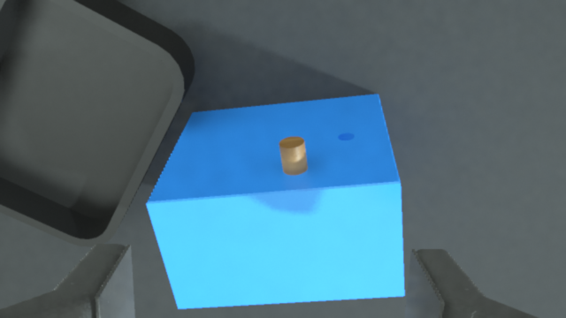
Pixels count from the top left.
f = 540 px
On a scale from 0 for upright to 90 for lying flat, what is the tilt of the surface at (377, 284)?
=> about 90 degrees
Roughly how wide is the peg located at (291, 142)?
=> about 0.3 inches
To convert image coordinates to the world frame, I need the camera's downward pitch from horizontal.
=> about 61 degrees
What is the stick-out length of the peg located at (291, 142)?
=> about 0.4 inches
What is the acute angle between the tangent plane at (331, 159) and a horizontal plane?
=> about 90 degrees
